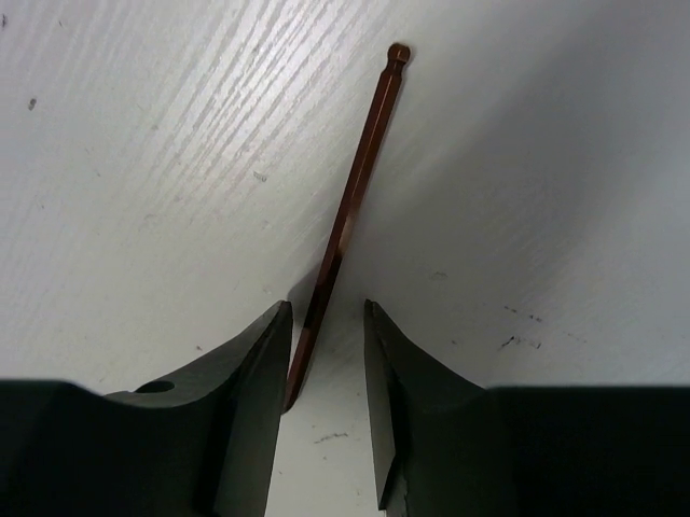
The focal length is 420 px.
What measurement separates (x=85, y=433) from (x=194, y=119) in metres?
0.110

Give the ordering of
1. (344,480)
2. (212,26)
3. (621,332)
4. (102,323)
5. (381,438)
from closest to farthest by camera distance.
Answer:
(381,438)
(212,26)
(621,332)
(102,323)
(344,480)

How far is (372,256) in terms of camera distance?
0.461 feet

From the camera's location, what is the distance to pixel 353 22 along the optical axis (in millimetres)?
111

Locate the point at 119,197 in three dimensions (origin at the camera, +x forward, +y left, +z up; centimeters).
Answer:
(14.0, 7.6, 2.2)

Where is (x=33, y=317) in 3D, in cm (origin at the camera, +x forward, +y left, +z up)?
(16.6, 12.4, -2.1)

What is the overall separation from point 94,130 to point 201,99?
37mm

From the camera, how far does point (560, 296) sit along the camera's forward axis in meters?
0.140

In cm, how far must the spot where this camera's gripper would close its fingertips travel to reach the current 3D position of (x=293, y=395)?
4.4

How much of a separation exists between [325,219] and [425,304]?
4.6 centimetres

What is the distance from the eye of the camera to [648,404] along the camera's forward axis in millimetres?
33

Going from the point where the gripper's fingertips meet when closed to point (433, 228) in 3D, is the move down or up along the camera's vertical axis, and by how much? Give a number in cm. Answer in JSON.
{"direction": "up", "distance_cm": 2.8}

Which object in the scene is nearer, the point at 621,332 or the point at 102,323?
the point at 621,332

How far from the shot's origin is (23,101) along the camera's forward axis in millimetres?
129

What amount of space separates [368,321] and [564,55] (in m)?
0.091

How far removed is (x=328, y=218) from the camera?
0.446 ft

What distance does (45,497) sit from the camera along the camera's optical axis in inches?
1.28

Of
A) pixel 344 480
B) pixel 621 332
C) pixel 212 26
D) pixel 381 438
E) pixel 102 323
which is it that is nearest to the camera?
pixel 381 438

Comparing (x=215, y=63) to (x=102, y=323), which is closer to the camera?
(x=215, y=63)

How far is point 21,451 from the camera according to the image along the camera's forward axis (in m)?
0.031

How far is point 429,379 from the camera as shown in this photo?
3.16 inches

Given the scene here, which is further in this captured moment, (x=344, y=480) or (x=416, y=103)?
(x=344, y=480)

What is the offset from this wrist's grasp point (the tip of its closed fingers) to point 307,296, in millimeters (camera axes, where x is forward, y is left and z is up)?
(0, 7, 5)

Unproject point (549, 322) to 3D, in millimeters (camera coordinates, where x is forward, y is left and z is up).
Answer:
(145, -70, -20)

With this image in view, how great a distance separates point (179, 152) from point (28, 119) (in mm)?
49

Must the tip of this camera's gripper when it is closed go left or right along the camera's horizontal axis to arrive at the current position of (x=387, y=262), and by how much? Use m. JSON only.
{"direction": "right", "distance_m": 0.020}

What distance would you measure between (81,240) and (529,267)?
15.5 centimetres
